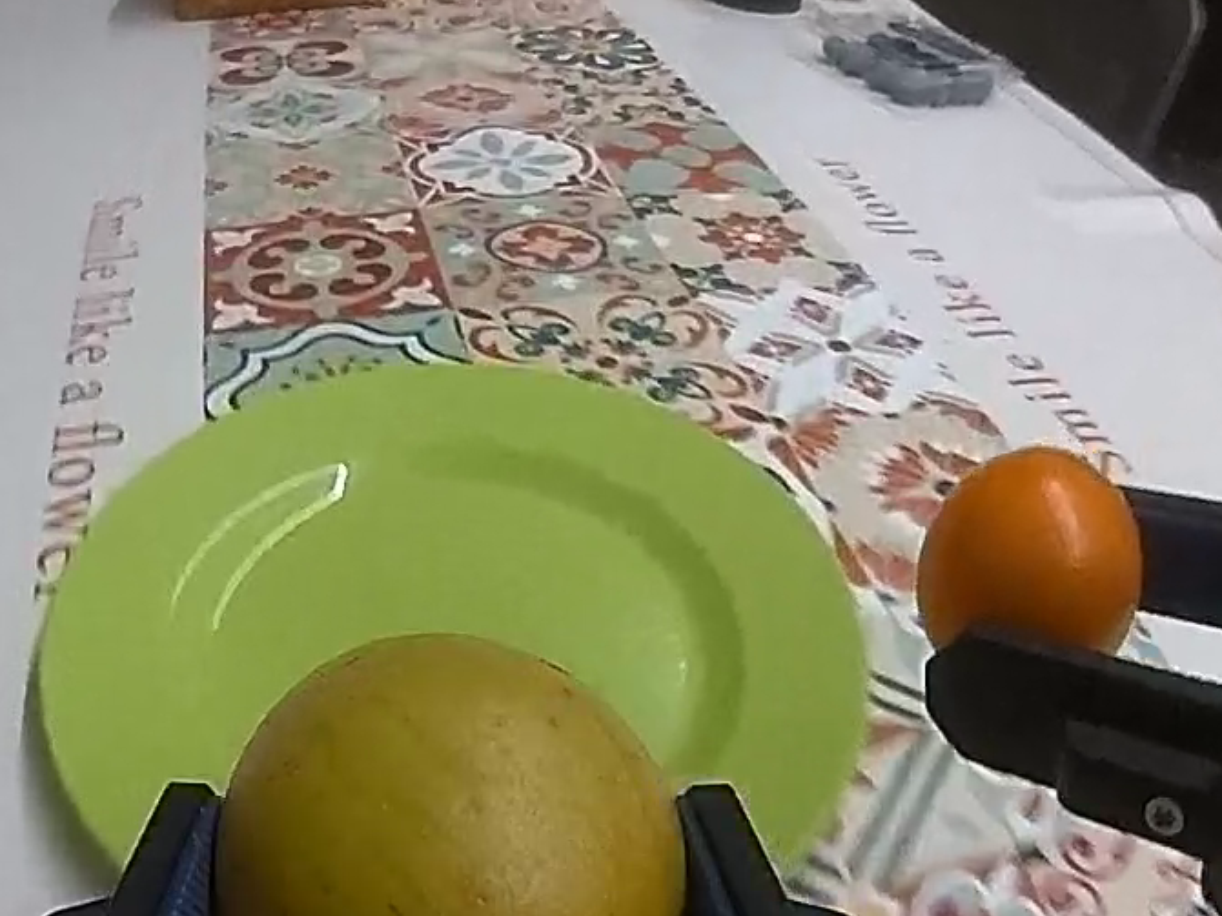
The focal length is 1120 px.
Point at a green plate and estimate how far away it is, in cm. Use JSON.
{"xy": [554, 516], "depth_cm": 34.4}
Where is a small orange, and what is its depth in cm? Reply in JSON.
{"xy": [1029, 541], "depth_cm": 12.9}
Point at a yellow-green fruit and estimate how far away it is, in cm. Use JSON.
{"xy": [443, 836], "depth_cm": 9.4}
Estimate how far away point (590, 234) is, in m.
0.50
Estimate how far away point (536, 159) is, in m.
0.56
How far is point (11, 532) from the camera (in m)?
0.35
